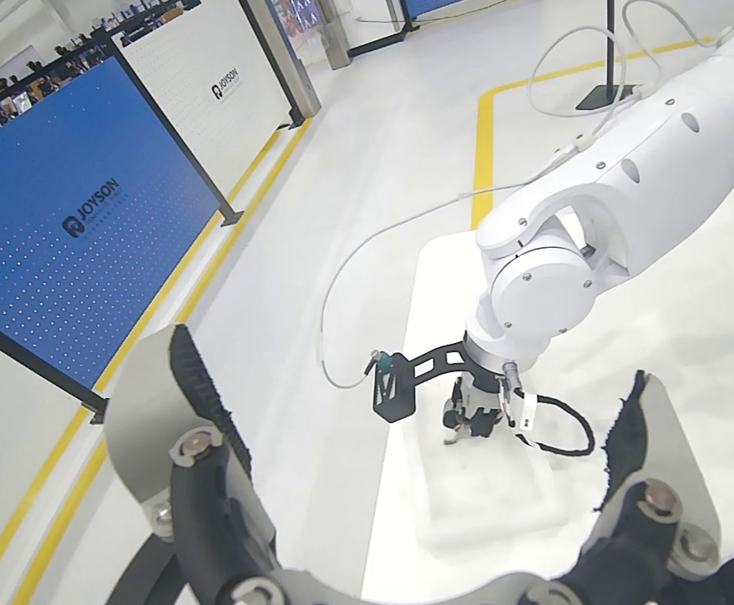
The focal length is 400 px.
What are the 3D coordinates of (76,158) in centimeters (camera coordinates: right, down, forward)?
(-135.9, -67.0, 200.1)

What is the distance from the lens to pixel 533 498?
41.8 cm

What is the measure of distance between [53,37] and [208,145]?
10.416 feet

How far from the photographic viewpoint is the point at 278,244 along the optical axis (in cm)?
245.6

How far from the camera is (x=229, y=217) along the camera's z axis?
2.884 meters

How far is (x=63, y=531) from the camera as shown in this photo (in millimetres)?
1518

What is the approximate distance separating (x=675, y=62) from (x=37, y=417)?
388.1 cm

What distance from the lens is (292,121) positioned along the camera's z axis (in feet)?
12.816

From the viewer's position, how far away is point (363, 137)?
122.56 inches

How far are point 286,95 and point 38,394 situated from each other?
10.171ft

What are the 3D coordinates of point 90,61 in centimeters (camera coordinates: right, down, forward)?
(-140.8, -122.9, 218.4)

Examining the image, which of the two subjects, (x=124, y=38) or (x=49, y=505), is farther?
(x=124, y=38)

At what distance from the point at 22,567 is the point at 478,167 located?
2.736 metres

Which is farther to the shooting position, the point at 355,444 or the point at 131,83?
the point at 131,83

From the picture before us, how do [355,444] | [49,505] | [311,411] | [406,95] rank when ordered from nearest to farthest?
[355,444] < [311,411] < [49,505] < [406,95]

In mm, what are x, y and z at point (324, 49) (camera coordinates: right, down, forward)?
(-470, -2825, 4739)

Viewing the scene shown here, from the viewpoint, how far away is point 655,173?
0.238 meters

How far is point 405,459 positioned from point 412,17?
214.69 inches

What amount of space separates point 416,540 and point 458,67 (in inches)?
149.36

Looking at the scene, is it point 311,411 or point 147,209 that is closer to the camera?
point 311,411

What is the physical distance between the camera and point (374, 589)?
16.43 inches

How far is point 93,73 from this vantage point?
83.62 inches

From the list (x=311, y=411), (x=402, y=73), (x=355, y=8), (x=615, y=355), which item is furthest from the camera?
(x=355, y=8)
